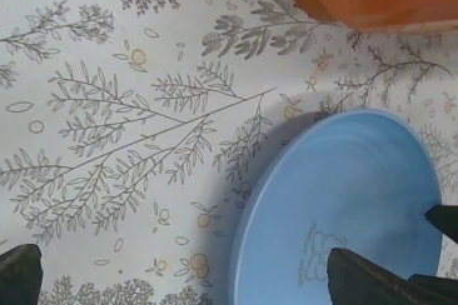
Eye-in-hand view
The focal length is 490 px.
Question: Give the lateral move that would center the gripper on the blue plate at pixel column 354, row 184. In cm, please. Use a full sentence.
Answer: The lateral offset of the blue plate from the gripper fingertips is 11.8 cm right.

